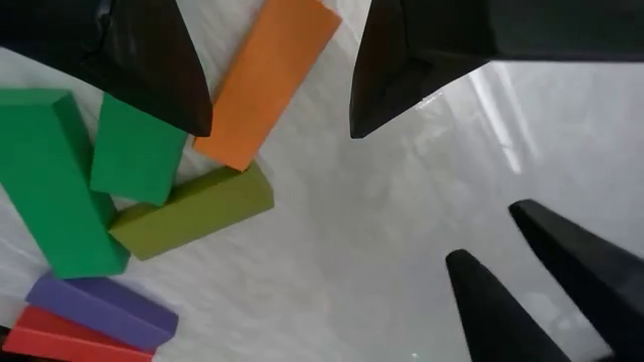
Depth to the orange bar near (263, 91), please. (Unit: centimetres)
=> 12.2
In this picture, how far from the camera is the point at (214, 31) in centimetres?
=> 12.2
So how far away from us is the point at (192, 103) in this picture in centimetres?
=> 9.0
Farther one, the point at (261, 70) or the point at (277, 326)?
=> point at (277, 326)
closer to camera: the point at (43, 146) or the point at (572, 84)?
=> point at (43, 146)
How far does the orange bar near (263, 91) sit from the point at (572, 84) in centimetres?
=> 15.2
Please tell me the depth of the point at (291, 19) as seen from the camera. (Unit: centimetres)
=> 11.0
